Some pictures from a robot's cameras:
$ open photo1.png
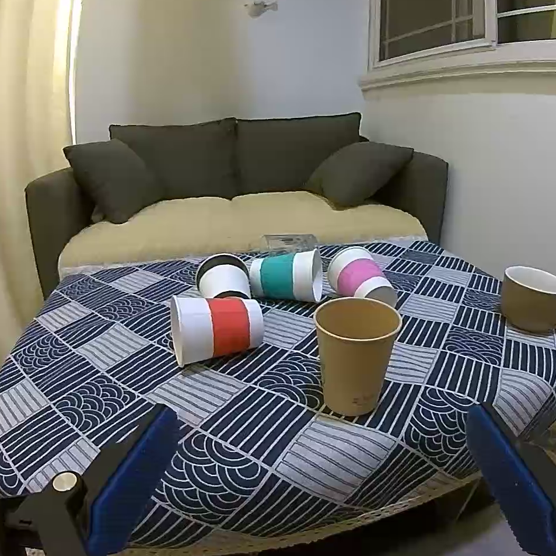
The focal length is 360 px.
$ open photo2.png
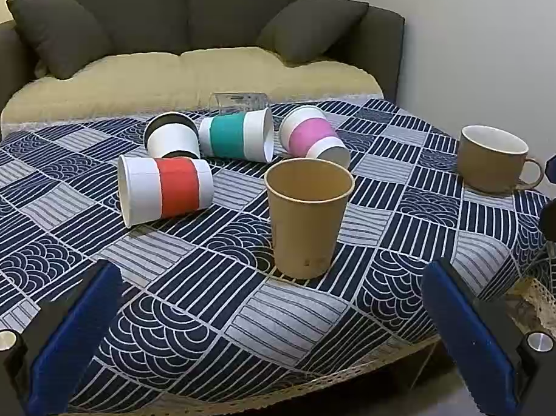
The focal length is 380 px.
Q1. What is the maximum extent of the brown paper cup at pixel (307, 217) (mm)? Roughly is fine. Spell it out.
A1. One hundred three millimetres.

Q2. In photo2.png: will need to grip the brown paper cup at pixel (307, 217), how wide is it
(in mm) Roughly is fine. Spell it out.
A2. Fifty-seven millimetres.

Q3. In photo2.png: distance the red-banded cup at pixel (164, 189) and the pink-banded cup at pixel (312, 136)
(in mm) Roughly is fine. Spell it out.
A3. Two hundred millimetres.

